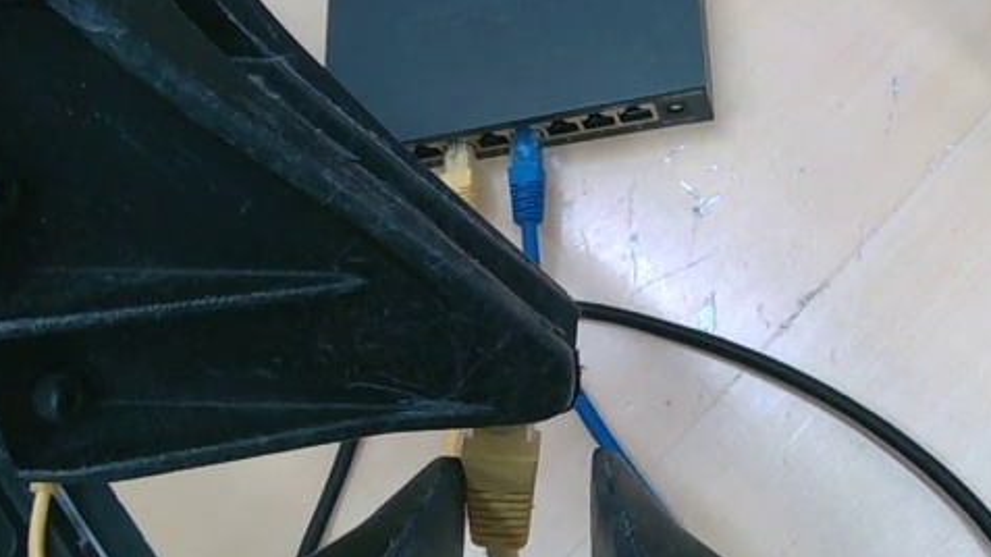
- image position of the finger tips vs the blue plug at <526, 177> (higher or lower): lower
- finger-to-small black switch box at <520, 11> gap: 23 cm
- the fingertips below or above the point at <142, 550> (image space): above
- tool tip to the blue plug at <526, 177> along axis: 17 cm
